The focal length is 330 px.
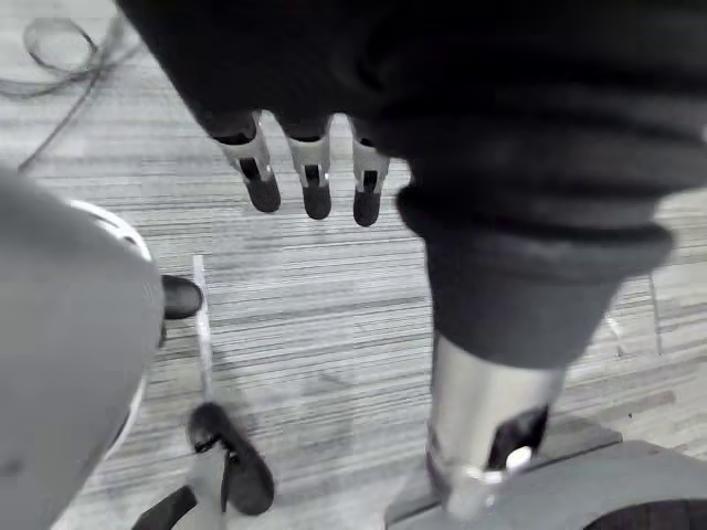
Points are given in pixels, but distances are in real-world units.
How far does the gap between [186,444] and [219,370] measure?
11.7 cm

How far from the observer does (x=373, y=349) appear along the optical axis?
59.1 cm

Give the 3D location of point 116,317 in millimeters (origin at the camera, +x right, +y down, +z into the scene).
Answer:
(-88, 15, 120)

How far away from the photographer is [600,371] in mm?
692

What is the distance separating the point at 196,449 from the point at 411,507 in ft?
1.224

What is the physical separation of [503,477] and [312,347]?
1.611 ft

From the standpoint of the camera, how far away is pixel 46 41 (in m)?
0.504

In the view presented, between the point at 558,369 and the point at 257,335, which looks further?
the point at 257,335

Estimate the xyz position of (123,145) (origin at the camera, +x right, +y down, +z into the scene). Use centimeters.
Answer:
(-37.3, -20.5, 52.1)

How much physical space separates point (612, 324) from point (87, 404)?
863mm

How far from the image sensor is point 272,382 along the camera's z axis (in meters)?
0.548

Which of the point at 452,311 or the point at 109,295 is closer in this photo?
the point at 452,311

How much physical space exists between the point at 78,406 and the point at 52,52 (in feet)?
2.211

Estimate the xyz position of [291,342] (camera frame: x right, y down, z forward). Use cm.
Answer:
(-11.9, 11.2, 55.9)

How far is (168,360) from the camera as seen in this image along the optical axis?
0.515 meters

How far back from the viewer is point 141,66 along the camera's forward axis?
1.756ft

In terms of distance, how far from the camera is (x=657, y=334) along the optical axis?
735 millimetres

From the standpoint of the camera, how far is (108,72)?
0.524 m

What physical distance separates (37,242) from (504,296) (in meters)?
0.125

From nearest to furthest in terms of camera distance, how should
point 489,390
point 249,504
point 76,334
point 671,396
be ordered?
point 489,390, point 76,334, point 249,504, point 671,396

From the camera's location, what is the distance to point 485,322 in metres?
0.059

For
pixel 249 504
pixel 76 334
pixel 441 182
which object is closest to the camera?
pixel 441 182

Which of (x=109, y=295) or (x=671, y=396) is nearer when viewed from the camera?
(x=109, y=295)
